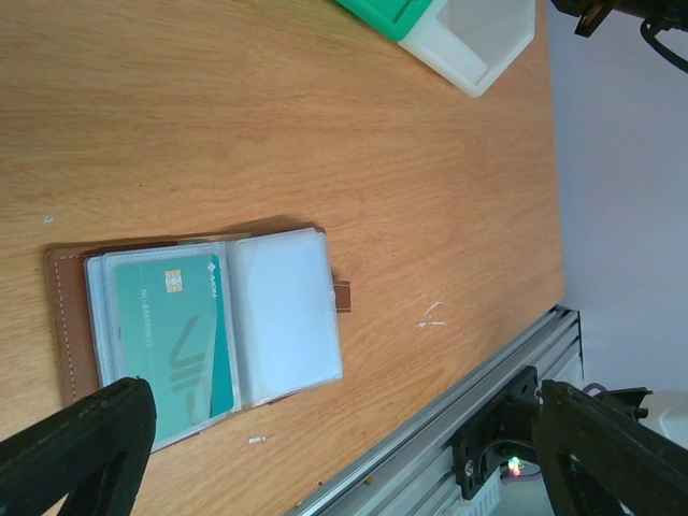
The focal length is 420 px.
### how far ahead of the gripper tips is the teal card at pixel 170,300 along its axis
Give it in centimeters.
10.2 cm

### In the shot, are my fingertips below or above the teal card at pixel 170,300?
below

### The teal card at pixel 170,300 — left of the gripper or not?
yes

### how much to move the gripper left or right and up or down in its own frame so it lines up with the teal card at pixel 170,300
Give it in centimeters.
8.5 cm left, 3.7 cm down

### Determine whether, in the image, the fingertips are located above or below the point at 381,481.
above

